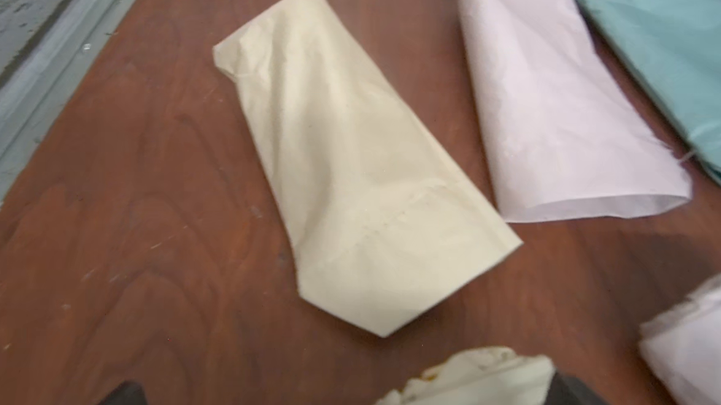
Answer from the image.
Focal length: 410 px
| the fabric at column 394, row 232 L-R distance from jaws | Right by 1.7 centimeters. |
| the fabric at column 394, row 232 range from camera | 16.3 centimeters. |
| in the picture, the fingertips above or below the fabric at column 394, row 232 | Below. |
